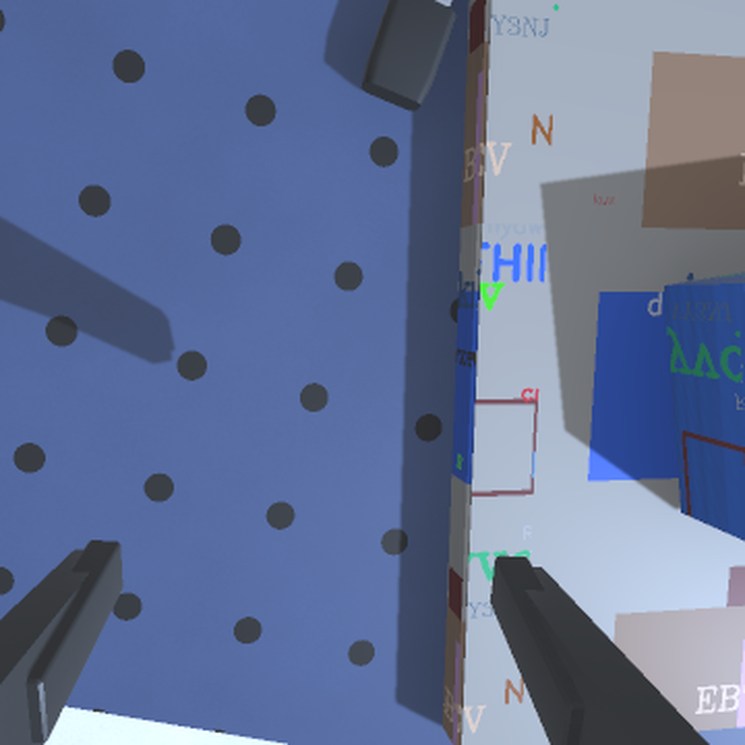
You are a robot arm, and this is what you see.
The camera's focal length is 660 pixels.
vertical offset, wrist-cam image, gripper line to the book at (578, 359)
up 3.2 centimeters
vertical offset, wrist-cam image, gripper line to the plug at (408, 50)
up 10.7 centimeters
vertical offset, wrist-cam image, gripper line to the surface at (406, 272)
up 5.4 centimeters
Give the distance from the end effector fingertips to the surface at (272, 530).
about 4.4 centimeters
